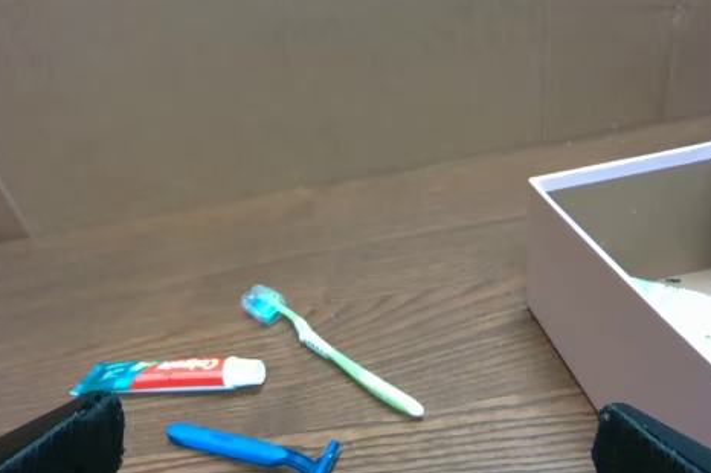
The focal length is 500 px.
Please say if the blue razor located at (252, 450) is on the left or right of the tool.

left

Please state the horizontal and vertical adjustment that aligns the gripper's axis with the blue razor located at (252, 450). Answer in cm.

left by 5.9, then down by 15.4

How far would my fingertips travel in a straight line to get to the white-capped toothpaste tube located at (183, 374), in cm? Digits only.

27.9

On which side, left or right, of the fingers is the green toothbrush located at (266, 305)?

left

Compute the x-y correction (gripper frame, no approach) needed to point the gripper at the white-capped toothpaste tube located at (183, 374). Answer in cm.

left by 11.9, then down by 15.8

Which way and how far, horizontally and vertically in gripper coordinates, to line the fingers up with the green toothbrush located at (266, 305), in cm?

left by 7.4, then down by 14.9

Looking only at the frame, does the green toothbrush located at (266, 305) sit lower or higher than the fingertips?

higher

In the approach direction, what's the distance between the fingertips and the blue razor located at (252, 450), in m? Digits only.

0.128

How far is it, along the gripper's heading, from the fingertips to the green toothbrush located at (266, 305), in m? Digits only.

0.269

